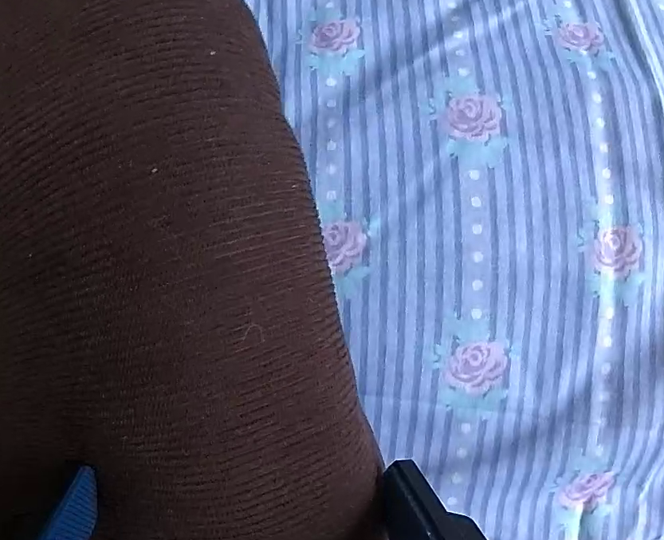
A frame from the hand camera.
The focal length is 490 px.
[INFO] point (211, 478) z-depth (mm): 89
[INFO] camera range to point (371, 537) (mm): 104
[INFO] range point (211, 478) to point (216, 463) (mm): 4
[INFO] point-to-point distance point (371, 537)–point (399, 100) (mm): 145
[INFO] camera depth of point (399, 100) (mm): 176
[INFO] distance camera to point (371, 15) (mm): 183
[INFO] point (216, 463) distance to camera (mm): 88
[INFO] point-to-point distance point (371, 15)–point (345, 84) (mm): 35
